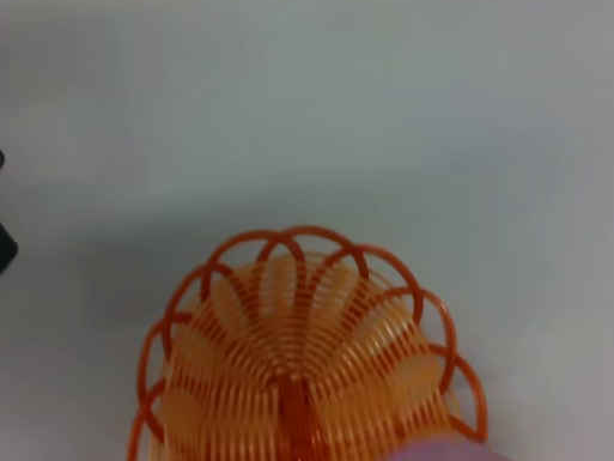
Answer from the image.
Q: If you measured straight from the basket located at (297,389) to the spot at (78,157) with a ruler, what would you get? Roughly is fine.
A: 15 centimeters
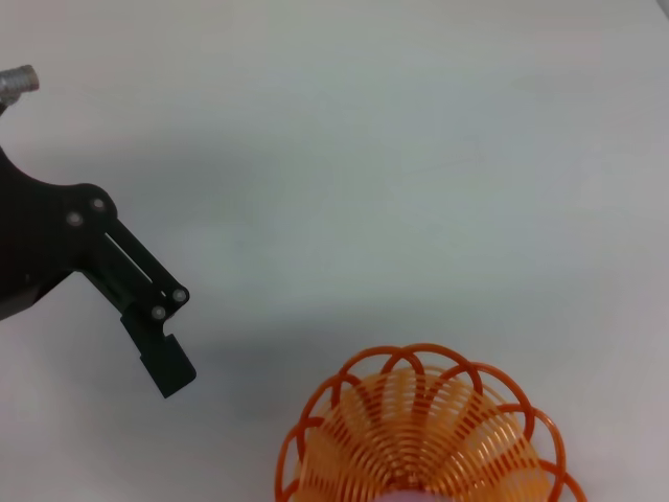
Q: If you measured straight from the spot at (92,395) to the basket located at (418,429) with a ruler, what would you get? Roughly is fine.
A: 16 centimeters
